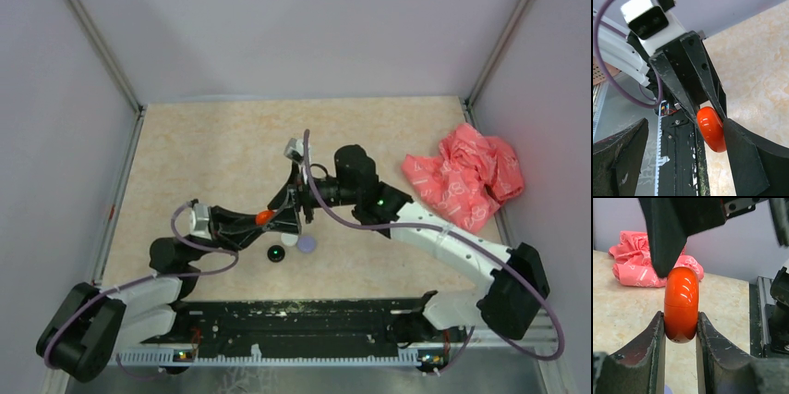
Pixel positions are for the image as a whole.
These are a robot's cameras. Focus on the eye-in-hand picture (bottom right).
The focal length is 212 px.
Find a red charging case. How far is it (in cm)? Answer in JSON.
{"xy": [681, 303], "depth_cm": 11.5}
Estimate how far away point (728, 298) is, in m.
0.647
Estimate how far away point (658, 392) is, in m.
0.096
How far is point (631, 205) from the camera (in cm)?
82.7
